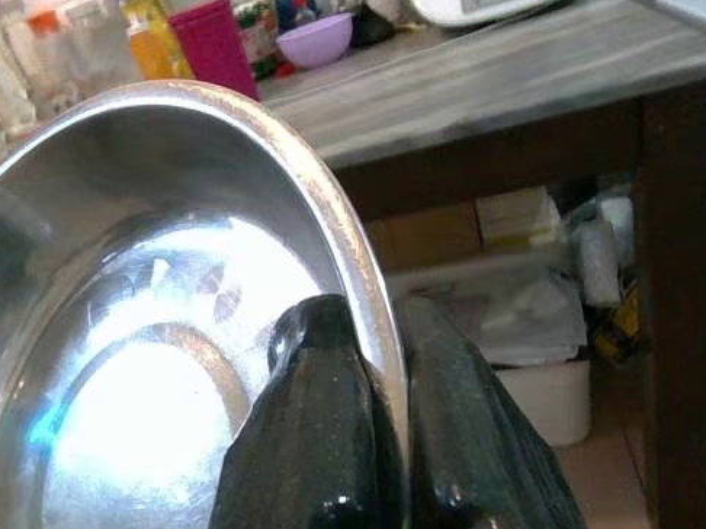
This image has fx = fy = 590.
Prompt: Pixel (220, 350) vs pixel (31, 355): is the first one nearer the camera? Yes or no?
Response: yes

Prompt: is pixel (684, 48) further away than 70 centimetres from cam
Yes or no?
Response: no

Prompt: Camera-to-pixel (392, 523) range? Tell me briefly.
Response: The camera is 6.6 centimetres from pixel (392, 523).

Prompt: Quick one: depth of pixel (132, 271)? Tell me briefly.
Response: Estimated at 16.0 centimetres.

